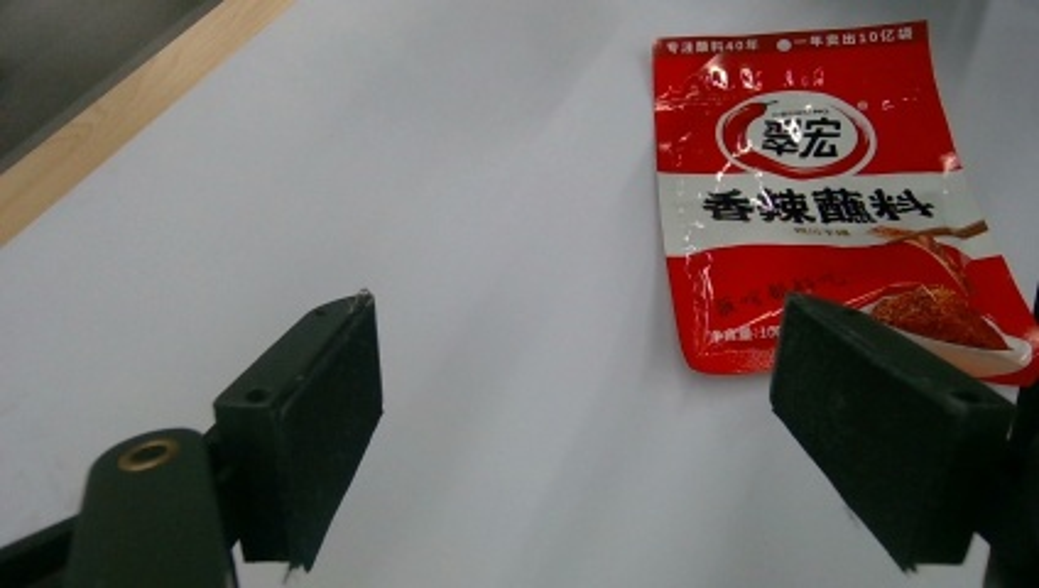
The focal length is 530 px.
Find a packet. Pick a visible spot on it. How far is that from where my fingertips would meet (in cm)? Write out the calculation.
Where the fingertips would meet: at (565, 329), depth ≈ 11.4 cm
Packet: at (817, 202), depth ≈ 27.6 cm
Forward = object depth − fingertip depth = 27.6 − 11.4 = 16.2 cm
Right of the fingertips ≈ 14.5 cm
Down from the fingertips ≈ -5.6 cm
Distance = √(forward² + right² + down²) = √(16.2² + 14.5² + (-5.6)²) = 22.5 cm
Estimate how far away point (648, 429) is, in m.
0.234
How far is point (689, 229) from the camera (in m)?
0.275
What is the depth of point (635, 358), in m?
0.249
